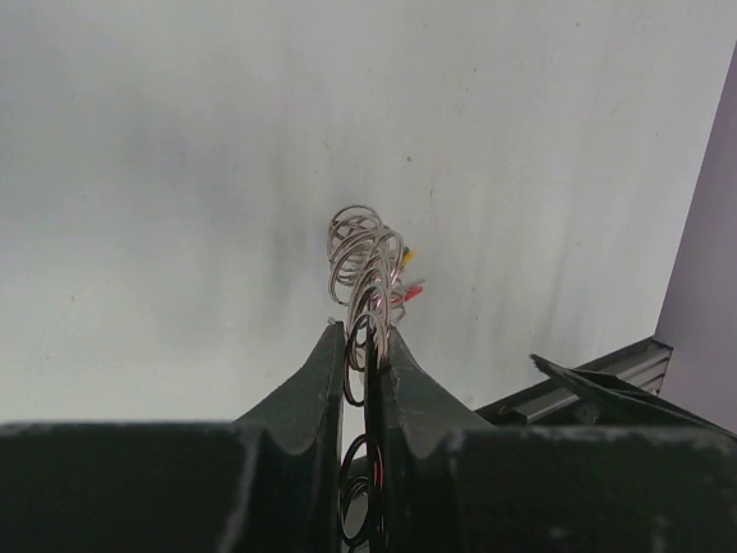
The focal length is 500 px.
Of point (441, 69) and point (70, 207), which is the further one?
point (441, 69)

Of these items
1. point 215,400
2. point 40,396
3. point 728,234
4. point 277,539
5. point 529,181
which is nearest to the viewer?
point 277,539

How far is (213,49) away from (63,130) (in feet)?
0.276

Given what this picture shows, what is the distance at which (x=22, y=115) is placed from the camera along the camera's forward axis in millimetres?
218

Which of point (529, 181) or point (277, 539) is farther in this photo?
point (529, 181)

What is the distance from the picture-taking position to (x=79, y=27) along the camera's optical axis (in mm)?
221

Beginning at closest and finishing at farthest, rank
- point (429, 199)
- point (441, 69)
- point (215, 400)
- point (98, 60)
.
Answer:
point (98, 60) < point (215, 400) < point (441, 69) < point (429, 199)

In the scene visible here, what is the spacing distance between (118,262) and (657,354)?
794mm

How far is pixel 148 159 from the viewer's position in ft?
0.833

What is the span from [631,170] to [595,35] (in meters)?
0.173

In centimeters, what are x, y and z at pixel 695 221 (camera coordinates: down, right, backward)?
(-8.2, 49.1, -74.3)

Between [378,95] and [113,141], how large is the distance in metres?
0.164

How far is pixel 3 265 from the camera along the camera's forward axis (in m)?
0.229

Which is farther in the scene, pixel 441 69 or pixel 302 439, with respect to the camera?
pixel 441 69

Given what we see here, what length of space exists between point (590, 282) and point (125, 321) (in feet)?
1.617

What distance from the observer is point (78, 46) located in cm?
22.3

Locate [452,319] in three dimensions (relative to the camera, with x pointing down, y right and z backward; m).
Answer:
(0.038, 0.074, -0.440)

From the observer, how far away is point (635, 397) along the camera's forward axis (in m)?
0.280

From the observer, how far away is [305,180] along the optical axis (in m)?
0.312

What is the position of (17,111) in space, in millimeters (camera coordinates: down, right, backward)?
(-72, -154, -216)

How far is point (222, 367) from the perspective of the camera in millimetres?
315

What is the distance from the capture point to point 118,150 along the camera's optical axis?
0.802 feet

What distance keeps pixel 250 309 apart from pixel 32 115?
0.501 feet
